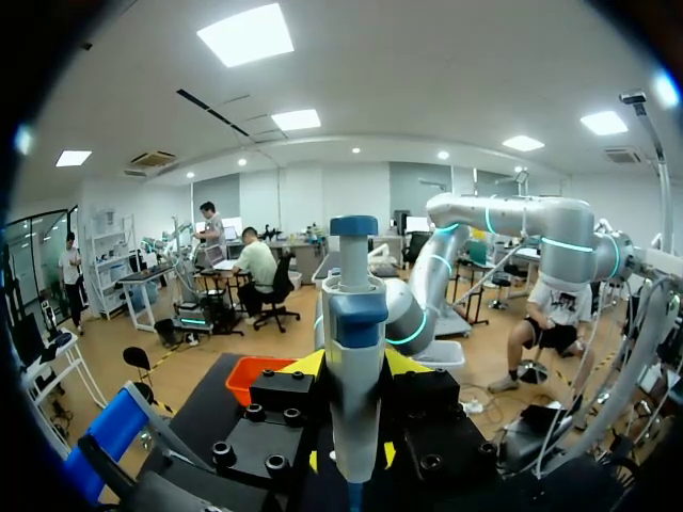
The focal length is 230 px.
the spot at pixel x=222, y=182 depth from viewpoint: 5.0 m
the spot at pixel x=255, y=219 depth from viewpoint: 5.2 m
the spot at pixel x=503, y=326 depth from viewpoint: 2.3 m
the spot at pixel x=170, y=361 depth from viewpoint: 1.6 m
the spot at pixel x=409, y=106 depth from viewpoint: 2.3 m
